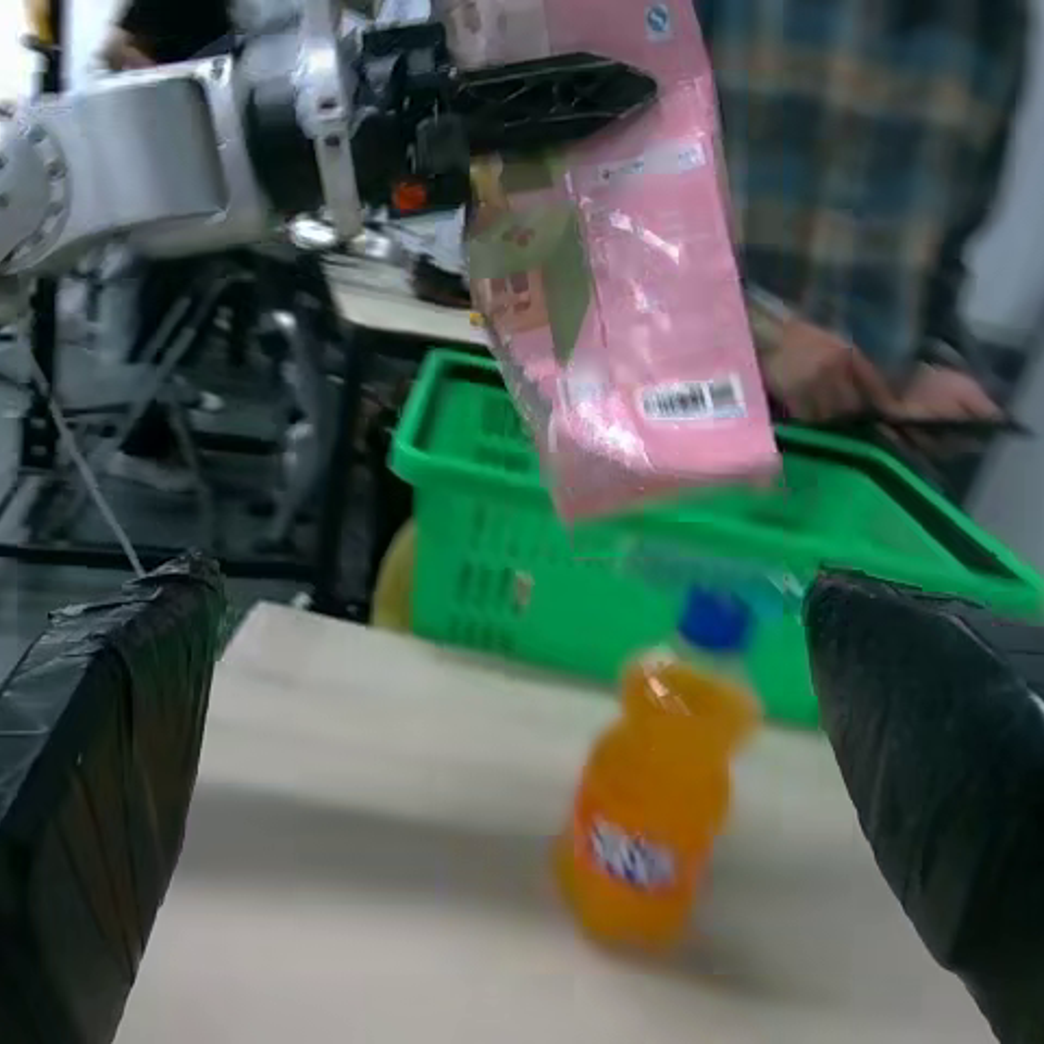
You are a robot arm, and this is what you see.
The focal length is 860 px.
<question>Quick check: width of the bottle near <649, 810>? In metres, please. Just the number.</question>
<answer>0.057</answer>
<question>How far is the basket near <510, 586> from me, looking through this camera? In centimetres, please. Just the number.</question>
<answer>56.7</answer>
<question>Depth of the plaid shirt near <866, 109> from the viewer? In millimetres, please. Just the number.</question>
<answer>837</answer>
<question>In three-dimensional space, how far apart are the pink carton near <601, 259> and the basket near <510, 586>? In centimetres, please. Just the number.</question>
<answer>29.1</answer>
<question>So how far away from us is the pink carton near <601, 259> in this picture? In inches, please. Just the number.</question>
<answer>12.2</answer>
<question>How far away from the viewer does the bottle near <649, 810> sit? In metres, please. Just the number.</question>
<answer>0.346</answer>
